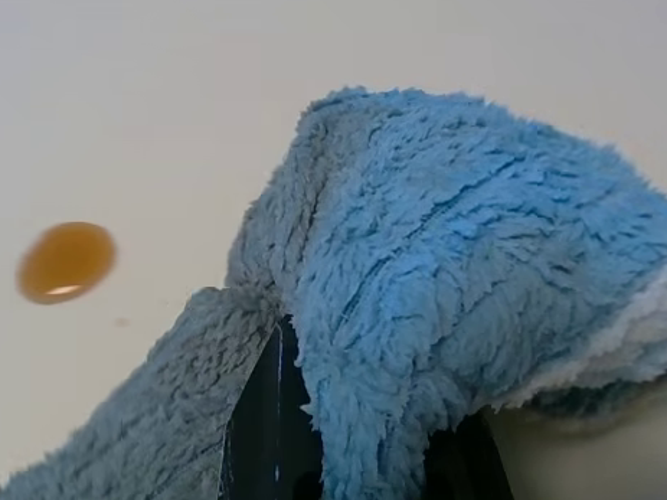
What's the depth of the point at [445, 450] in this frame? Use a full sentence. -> The distance between the camera and the point at [445, 450] comes out to 7.9 cm.
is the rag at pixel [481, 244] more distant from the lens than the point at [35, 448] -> No
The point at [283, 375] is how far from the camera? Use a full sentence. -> The camera is separated from the point at [283, 375] by 8.5 cm.
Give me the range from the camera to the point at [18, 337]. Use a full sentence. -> Measured from the camera, the point at [18, 337] is 13.9 cm away.
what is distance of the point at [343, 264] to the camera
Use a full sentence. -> The depth of the point at [343, 264] is 8.3 cm.
